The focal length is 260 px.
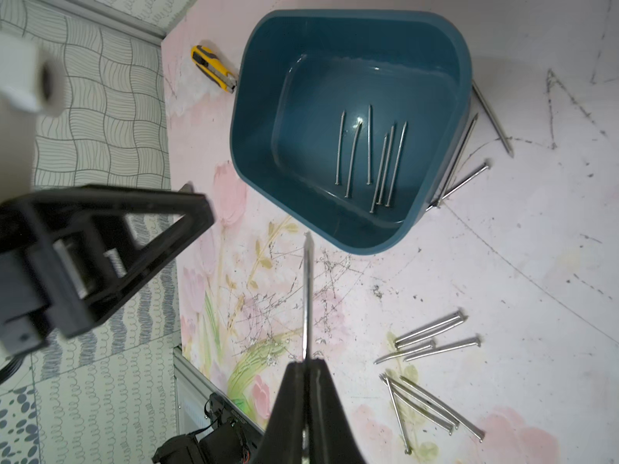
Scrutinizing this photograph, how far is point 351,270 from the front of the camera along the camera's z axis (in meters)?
0.298

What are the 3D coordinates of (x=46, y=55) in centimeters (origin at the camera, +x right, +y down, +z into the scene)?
(-14.2, -8.9, 13.4)

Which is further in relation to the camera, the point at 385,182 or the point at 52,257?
the point at 385,182

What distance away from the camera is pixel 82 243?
124 millimetres

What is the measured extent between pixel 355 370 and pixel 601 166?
0.270 meters

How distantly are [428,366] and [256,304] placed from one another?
0.265 metres

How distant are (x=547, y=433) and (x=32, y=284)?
13.07 inches

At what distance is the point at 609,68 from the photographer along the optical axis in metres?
0.161

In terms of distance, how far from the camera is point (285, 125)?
1.113 feet

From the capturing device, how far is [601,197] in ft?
0.555

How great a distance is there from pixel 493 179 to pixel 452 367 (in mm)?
155

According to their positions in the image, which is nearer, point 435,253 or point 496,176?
point 496,176

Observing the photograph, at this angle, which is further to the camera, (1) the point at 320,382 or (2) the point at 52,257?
(2) the point at 52,257

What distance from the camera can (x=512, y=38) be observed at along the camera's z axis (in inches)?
7.42

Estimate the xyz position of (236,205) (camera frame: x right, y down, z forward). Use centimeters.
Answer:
(-12.5, -4.3, 43.8)

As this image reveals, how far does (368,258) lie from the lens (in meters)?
0.282

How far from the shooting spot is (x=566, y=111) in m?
0.175

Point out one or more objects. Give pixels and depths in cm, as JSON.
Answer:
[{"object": "yellow utility knife", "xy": [212, 68], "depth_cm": 42.3}]
